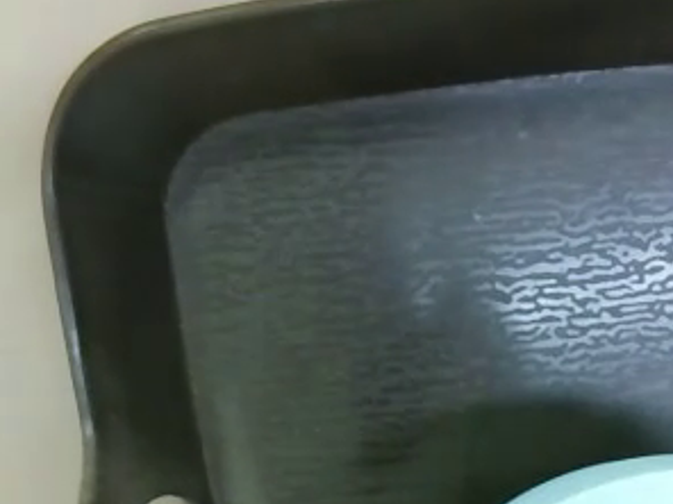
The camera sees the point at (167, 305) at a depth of 17.8 centimeters.
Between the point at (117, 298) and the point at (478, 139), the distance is 8.6 centimeters.
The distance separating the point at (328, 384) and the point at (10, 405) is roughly 7.6 centimeters.
